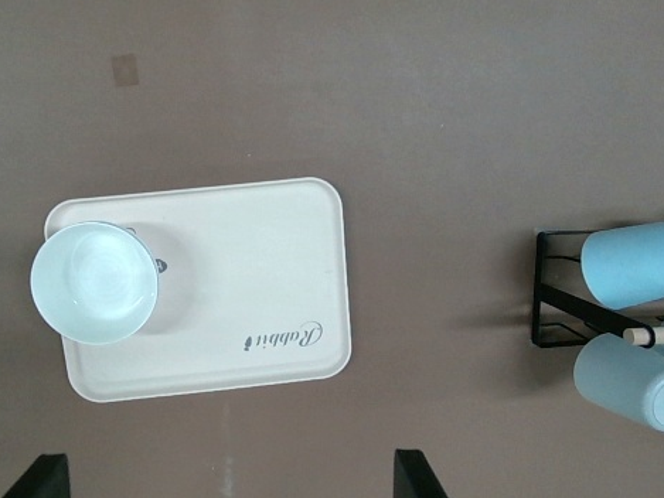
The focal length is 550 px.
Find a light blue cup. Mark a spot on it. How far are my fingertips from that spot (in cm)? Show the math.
Where the fingertips would meet: pixel (234, 462), depth ≈ 16.4 cm
Light blue cup: pixel (646, 265), depth ≈ 45.9 cm
Forward = object depth - fingertip depth = 45.9 - 16.4 = 29.5 cm
Right of the fingertips ≈ 32.9 cm
Down from the fingertips ≈ -5.4 cm
Total distance = sqrt(forward^2 + right^2 + down^2) = sqrt(29.5^2 + 32.9^2 + (-5.4)^2) = 44.5 cm
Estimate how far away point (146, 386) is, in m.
0.601
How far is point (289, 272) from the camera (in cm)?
58.8
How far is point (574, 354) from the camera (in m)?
0.627
